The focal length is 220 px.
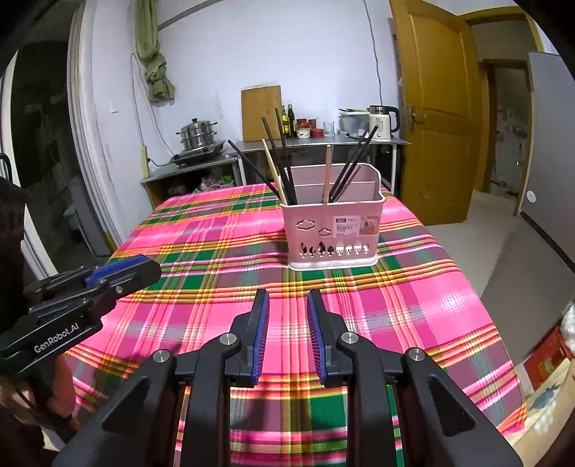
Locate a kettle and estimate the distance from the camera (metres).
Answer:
[383, 122], 1.135 metres

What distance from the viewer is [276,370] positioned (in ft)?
0.701

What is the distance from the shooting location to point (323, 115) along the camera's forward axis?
1526mm

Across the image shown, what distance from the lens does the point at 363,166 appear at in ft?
1.127

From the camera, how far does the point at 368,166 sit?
336mm

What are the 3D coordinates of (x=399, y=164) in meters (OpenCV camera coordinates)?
(0.833, -0.568, 1.414)

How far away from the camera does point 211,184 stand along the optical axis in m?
1.403

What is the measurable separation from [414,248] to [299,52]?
172.7 cm

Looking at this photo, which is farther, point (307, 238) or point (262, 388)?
point (307, 238)

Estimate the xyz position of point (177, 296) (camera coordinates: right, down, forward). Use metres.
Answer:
(-0.179, 0.091, 0.325)

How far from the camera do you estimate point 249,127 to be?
1.553m

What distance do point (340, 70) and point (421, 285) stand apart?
1.754 meters

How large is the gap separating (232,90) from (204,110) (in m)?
0.280

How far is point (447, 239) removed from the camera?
1.462 m

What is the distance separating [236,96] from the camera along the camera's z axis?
1446 mm

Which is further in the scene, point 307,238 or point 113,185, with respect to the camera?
point 113,185

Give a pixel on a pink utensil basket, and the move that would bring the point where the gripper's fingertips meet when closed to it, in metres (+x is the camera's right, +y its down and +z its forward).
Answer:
(332,234), offset (0.066, -0.047, 0.185)

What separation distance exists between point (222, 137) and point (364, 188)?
1655 millimetres

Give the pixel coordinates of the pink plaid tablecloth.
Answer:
[216, 244]

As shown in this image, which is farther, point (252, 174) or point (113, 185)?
point (252, 174)
